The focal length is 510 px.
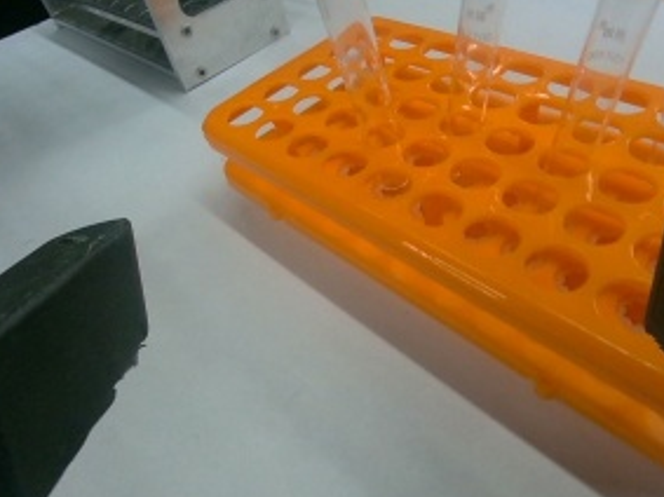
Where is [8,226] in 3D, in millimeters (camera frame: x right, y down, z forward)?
(-183, -13, 296)

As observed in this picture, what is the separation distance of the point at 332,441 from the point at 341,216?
0.259 ft

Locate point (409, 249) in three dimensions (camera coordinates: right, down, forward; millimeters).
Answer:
(26, 0, 167)

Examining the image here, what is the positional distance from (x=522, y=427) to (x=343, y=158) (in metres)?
0.118

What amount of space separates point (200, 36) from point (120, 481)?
0.288 m

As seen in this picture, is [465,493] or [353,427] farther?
[353,427]

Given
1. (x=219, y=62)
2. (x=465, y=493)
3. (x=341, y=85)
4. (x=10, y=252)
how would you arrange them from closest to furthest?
(x=465, y=493) → (x=341, y=85) → (x=10, y=252) → (x=219, y=62)

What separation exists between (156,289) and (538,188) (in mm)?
172

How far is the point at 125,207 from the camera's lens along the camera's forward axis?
289mm

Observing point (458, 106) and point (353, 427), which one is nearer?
point (353, 427)

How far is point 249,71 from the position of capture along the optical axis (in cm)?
37.2

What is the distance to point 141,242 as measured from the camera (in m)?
0.266

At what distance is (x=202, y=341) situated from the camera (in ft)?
0.708

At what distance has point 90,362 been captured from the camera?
74 mm

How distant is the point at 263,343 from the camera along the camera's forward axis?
20.9 cm

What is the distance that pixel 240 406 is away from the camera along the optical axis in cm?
19.2

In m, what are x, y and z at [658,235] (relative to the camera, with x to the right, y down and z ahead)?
(0.099, -0.004, 0.149)

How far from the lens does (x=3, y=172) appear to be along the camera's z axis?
0.338m

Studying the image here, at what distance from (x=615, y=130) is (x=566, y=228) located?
0.057 metres

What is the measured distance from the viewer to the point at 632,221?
15.2cm

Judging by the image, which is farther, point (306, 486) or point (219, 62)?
point (219, 62)

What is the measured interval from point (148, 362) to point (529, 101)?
0.189 metres

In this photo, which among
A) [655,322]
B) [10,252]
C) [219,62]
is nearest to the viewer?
[655,322]
